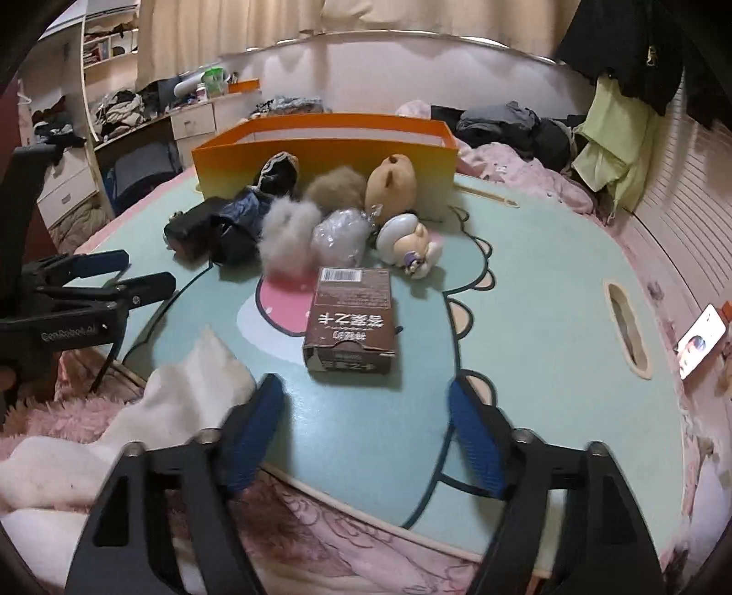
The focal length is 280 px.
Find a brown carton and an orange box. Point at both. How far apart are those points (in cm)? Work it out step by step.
Brown carton: pixel (350, 321), depth ≈ 12.4 cm
Orange box: pixel (329, 151), depth ≈ 19.1 cm
Difference in the image plane ≈ 12.7 cm
Depth difference = 19.1 - 12.4 = 6.7 cm
Distance = sqrt(difference in the image plane^2 + depth difference^2) = sqrt(12.7^2 + 6.7^2) = 14.4 cm
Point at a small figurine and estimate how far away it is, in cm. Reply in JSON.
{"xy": [411, 247], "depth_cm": 15.9}
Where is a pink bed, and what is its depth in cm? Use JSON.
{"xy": [526, 172], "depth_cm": 64.4}
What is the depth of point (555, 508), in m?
0.077
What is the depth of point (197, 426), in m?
0.095
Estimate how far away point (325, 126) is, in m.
0.278
